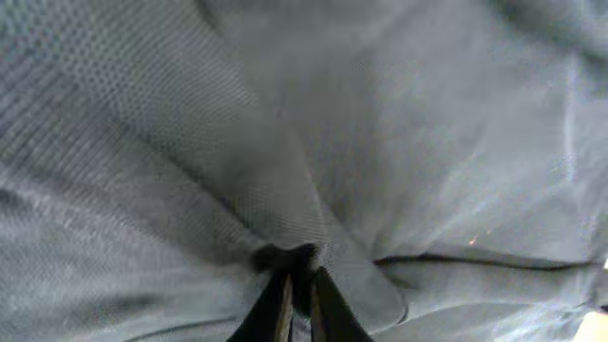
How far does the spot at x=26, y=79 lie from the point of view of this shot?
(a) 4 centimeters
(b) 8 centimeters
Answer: b
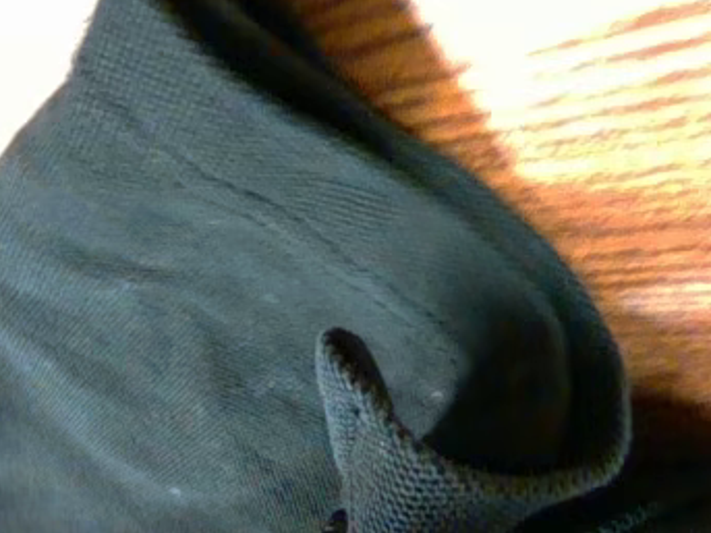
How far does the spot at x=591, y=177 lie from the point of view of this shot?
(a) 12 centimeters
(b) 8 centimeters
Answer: b
